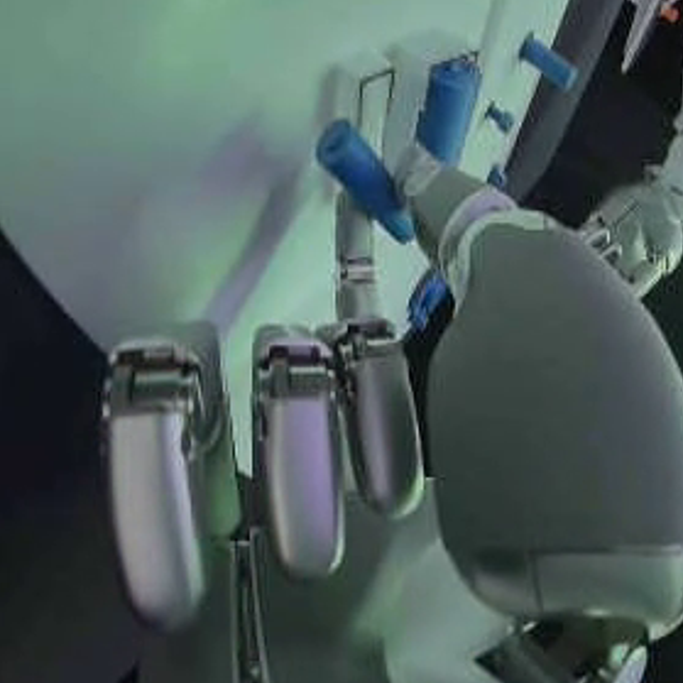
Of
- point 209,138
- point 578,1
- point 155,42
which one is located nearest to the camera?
point 155,42

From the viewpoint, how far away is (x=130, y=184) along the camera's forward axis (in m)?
0.09

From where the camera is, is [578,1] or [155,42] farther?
[578,1]

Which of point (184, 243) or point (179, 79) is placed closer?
point (179, 79)

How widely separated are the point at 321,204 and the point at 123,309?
0.312 feet

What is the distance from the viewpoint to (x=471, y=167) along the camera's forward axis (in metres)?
0.25

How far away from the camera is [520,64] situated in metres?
0.20

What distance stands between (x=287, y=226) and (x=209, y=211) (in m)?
0.04

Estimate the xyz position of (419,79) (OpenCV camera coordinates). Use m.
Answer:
(0.030, -0.089, 0.118)

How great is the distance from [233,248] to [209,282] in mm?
15

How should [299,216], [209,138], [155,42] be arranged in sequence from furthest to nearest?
[299,216] → [209,138] → [155,42]

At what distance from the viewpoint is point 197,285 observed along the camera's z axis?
0.13 metres

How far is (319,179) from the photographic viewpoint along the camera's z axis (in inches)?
5.65

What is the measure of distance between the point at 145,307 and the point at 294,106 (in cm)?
8.2

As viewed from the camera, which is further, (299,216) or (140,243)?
(299,216)

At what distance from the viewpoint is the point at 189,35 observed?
0.234ft

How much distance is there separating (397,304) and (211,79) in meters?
0.28

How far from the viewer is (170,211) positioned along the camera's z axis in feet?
0.34

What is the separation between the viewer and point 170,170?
93 mm

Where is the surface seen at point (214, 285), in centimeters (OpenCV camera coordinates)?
(-5.4, -1.8, 13.6)

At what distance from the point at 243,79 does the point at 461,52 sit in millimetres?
103

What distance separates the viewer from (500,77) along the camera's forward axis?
18.9cm

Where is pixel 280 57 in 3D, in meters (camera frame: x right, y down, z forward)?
(-0.024, -0.074, 0.093)
